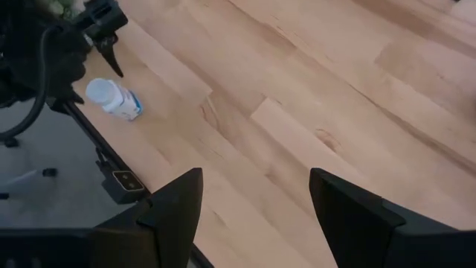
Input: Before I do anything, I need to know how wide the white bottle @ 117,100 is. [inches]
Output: Maybe 1.9 in.
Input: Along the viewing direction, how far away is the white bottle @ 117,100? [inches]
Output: It's roughly 14.7 in from the lens.
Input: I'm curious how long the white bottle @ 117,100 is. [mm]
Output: That's around 92 mm.
